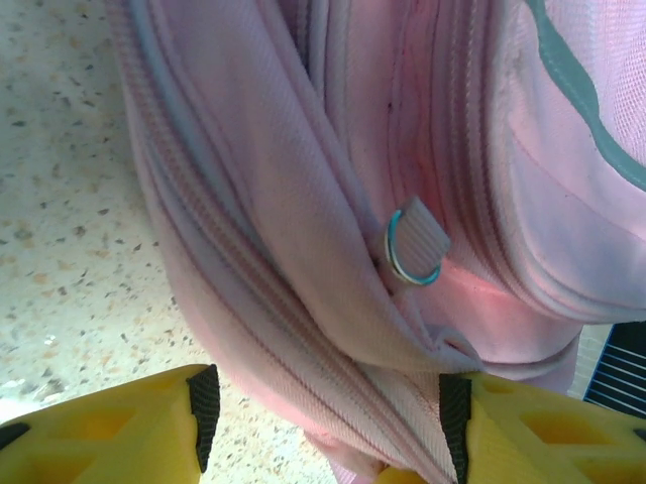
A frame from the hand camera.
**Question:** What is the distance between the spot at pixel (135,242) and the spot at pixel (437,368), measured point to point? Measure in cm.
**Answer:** 10.4 centimetres

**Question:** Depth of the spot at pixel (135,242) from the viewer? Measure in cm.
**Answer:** 13.3 centimetres

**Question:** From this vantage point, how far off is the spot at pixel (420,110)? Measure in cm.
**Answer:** 11.8 centimetres

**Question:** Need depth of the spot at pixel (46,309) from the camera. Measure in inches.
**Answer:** 4.7 inches

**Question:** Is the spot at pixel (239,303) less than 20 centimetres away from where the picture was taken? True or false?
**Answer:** true

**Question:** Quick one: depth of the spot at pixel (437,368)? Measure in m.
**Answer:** 0.089 metres

